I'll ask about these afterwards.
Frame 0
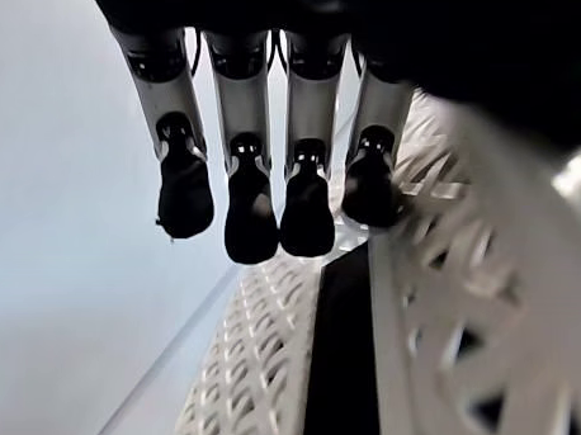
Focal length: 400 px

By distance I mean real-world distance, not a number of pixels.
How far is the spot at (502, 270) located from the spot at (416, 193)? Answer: Somewhere around 2.4 centimetres.
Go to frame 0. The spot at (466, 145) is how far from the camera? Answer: Estimated at 6.9 centimetres.
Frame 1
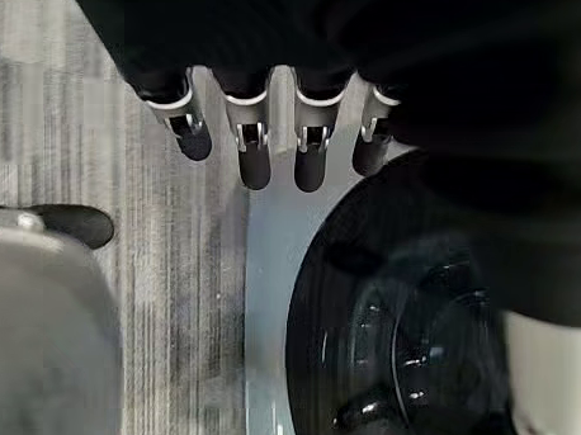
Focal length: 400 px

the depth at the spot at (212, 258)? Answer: That's 66.6 centimetres.
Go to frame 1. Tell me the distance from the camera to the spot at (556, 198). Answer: Estimated at 6.0 centimetres.
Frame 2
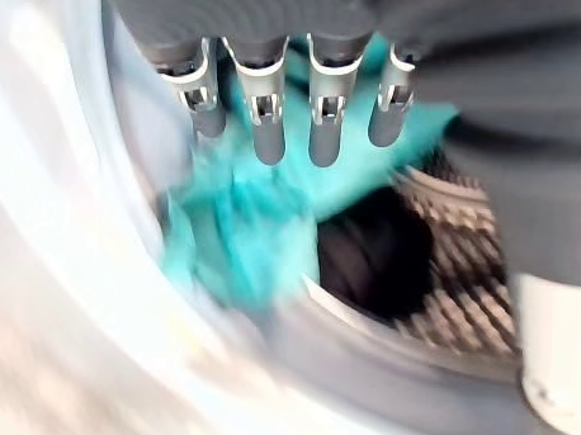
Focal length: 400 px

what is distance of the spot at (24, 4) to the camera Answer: Somewhere near 14.7 centimetres.
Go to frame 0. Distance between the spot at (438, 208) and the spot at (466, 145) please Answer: 1.2 centimetres
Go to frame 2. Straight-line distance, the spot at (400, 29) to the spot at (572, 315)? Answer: Looks like 7.1 centimetres.
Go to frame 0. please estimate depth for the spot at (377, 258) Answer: 7.0 centimetres or so.
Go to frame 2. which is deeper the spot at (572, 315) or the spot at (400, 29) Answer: the spot at (572, 315)
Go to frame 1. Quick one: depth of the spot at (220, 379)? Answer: About 68.0 centimetres.
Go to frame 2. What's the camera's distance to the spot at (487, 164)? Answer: Depth: 6.6 centimetres.
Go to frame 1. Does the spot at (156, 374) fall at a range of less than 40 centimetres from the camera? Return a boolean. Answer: false
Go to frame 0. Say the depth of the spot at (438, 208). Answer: 6.7 centimetres from the camera.
